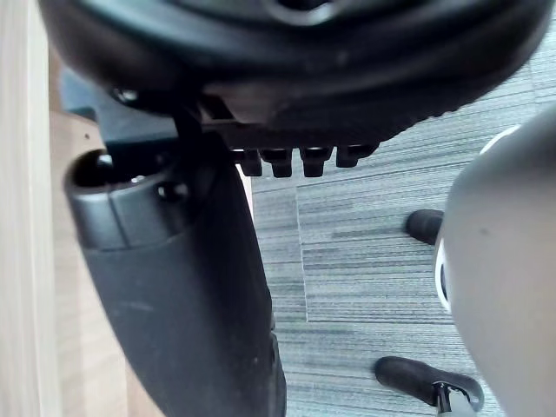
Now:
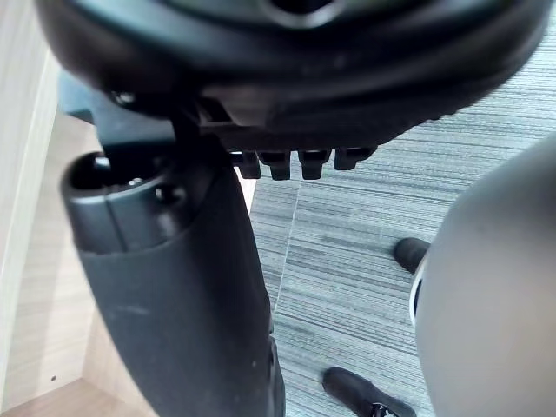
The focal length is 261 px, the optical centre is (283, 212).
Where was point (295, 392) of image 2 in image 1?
[351, 395]
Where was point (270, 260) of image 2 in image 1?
[288, 271]
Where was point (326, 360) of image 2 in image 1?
[372, 354]
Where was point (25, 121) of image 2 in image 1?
[18, 199]
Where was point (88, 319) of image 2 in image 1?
[122, 384]
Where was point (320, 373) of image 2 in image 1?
[370, 370]
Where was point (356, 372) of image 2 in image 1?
[406, 357]
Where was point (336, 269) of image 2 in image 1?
[356, 262]
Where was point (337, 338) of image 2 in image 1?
[377, 329]
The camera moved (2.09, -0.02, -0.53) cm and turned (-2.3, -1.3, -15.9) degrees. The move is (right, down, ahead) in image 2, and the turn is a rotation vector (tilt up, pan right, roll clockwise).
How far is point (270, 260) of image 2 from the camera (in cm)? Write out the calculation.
In image 1: (288, 271)
Lens distortion: small
Without the rotation = (288, 271) rotated by (2.3, 1.3, 15.9) degrees = (279, 260)
Parallax in x = 279 - 270 = 9 px, too small to triangulate
Depth by eye ~ 62.6 cm
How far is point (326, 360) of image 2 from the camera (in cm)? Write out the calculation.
In image 1: (372, 354)
Lens distortion: small
Without the rotation = (372, 354) rotated by (2.3, 1.3, 15.9) degrees = (336, 361)
Parallax in x = 336 - 326 = 10 px
Pixels from centre = 336 - 283 = 53 px
Depth = (focal length * move right - pixels from centre * move ahead) / parallax = (261 * 2.09 - 53 * (-0.53)) / 10 = (545.49 - (-28.09)) / 10 = 573.58 / 10 = 57.4 cm
